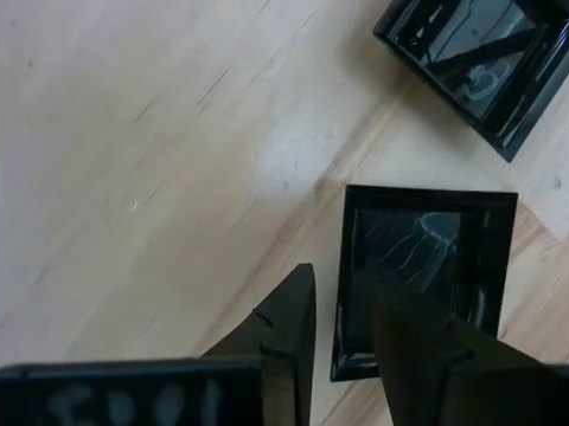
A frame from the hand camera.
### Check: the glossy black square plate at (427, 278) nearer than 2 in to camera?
No.

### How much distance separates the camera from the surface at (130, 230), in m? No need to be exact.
Approximately 0.11 m.

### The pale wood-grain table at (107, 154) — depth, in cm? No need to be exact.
I'd estimate 11 cm.

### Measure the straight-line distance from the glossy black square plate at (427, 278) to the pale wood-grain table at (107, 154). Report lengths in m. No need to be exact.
About 0.11 m, straight-line.

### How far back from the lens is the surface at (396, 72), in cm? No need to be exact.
Estimated at 12 cm.

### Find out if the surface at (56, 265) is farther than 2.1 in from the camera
Yes.

